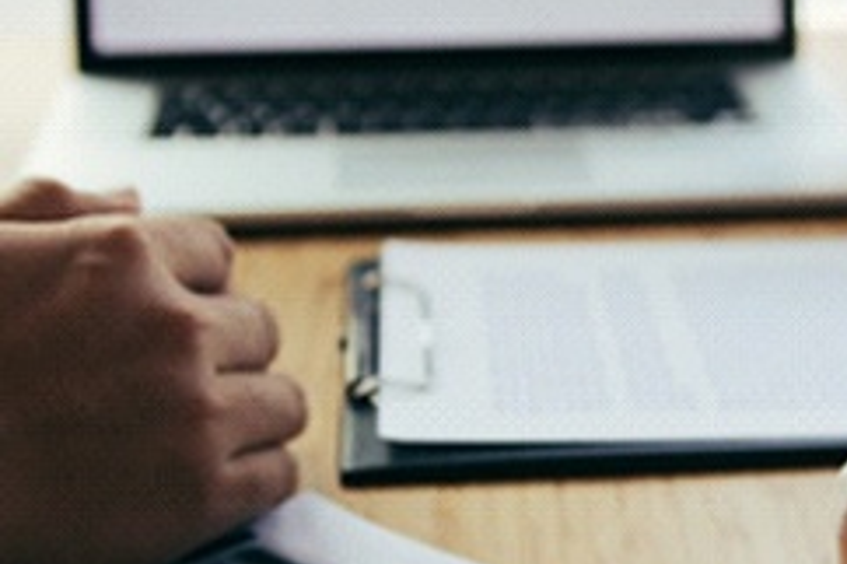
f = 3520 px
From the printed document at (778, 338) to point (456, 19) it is 15 inches.
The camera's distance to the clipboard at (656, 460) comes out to 42 inches.
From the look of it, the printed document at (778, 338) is 46 inches from the camera.
